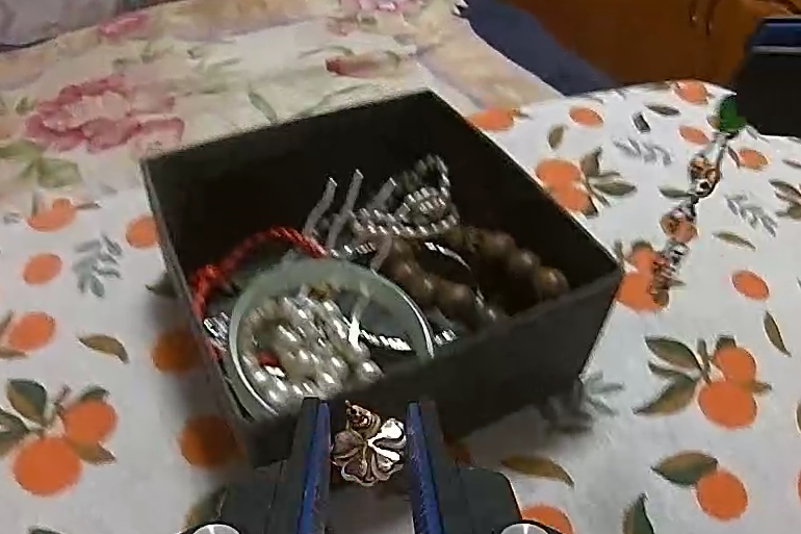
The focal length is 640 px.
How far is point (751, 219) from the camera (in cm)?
30.7
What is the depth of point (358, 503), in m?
0.195
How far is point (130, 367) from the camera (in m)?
0.231
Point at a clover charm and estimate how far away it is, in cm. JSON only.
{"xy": [368, 443], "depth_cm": 12.4}
